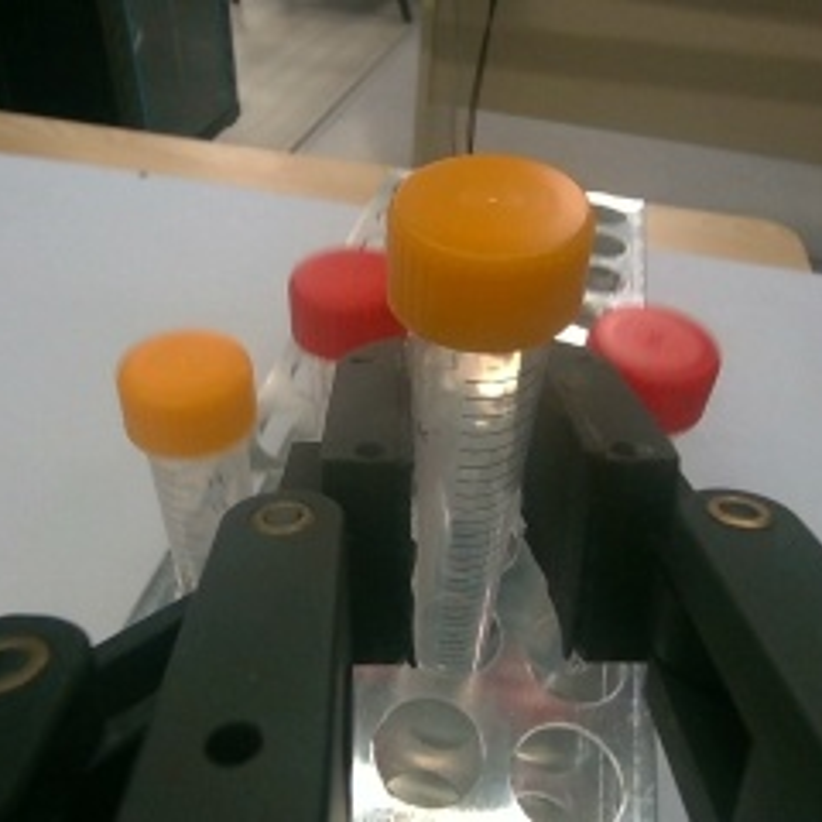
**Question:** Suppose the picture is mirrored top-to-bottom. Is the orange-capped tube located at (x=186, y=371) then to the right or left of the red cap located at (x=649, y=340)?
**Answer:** Left

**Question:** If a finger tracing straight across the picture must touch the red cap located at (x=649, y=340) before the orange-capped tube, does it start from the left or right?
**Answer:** Right

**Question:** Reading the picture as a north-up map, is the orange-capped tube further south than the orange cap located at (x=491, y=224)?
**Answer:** Yes

